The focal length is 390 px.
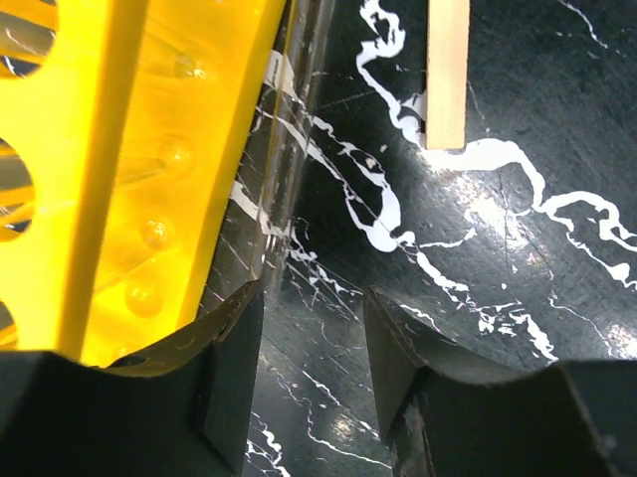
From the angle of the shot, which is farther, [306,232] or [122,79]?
[306,232]

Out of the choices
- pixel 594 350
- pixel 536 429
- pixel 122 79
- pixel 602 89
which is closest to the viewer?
pixel 536 429

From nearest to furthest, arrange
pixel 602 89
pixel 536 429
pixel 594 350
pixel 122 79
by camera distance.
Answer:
pixel 536 429
pixel 122 79
pixel 602 89
pixel 594 350

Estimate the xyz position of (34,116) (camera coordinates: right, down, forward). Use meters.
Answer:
(-0.050, -0.022, 0.067)

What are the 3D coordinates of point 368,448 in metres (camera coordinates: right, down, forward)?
(0.024, 0.101, 0.189)

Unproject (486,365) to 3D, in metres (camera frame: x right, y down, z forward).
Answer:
(0.032, 0.024, 0.074)

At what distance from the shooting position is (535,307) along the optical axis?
0.519 feet

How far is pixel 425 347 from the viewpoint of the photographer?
0.279ft

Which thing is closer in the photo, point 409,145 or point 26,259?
point 26,259

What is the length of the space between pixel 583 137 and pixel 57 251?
164mm

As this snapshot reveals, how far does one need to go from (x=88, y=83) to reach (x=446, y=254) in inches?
5.23

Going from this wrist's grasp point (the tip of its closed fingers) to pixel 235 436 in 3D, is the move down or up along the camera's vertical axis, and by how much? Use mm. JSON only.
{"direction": "down", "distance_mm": 31}

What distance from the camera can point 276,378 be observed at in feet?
0.606

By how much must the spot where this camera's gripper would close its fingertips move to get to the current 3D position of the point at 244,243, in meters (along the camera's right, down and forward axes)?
(-0.031, -0.019, 0.018)

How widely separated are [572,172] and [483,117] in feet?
0.128

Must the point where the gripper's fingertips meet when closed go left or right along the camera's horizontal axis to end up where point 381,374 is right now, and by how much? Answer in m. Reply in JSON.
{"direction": "right", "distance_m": 0.020}

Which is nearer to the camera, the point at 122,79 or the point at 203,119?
the point at 122,79

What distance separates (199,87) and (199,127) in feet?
0.045

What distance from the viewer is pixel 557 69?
133mm

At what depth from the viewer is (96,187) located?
0.244 feet

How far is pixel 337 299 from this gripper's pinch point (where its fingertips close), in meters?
0.023

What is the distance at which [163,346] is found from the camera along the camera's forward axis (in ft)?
0.273

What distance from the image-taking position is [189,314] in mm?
174

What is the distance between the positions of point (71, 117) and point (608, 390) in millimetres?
85

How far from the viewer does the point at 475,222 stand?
152 millimetres

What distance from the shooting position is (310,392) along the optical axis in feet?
0.605

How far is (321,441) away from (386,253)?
0.103m
